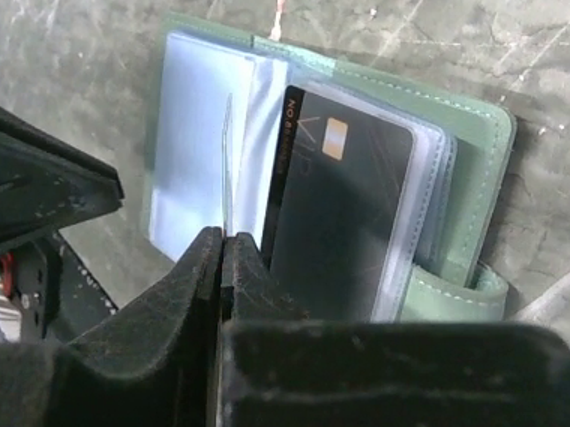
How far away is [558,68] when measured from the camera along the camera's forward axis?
0.137 meters

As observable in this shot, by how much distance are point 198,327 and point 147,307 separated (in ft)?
0.035

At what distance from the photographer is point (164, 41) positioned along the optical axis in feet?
0.830

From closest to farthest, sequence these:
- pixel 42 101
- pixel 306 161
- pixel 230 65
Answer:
1. pixel 306 161
2. pixel 230 65
3. pixel 42 101

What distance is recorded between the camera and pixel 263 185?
200 millimetres

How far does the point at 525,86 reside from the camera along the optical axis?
143 mm

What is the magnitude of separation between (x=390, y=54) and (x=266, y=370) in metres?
0.150

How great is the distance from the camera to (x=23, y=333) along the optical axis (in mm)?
416

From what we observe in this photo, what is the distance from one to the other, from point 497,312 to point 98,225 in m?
0.236

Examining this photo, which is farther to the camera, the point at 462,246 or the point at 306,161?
the point at 306,161

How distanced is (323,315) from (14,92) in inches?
12.54

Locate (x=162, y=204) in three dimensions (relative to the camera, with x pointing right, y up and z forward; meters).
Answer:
(-0.052, 0.004, 0.249)

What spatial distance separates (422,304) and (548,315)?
3.0cm

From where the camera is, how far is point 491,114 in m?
0.147

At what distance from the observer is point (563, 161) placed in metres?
0.140

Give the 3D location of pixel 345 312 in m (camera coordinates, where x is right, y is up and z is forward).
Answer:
(0.018, -0.029, 0.178)

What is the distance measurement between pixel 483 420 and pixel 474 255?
0.420ft

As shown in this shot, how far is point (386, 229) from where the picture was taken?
0.162 metres

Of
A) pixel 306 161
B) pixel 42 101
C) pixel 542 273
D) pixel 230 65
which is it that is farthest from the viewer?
pixel 42 101

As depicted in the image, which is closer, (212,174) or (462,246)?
(462,246)

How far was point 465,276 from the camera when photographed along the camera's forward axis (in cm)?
15.6

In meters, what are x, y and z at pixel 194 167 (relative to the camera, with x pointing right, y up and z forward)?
(-0.036, 0.018, 0.229)

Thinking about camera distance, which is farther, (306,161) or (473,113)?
(306,161)
